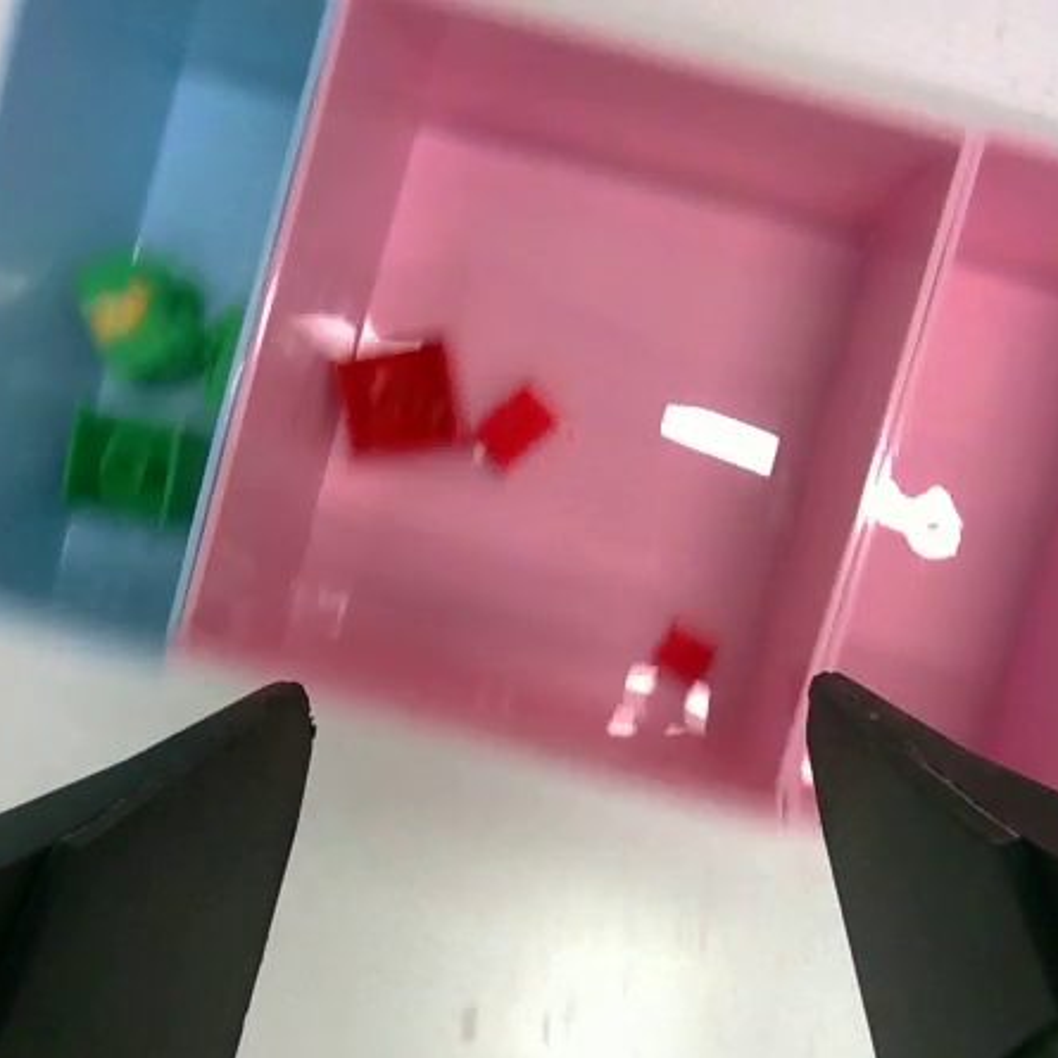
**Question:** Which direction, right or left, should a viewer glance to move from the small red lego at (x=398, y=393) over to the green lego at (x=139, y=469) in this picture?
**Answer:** left

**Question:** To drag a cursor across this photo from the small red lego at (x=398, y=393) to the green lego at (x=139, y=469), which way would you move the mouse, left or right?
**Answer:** left

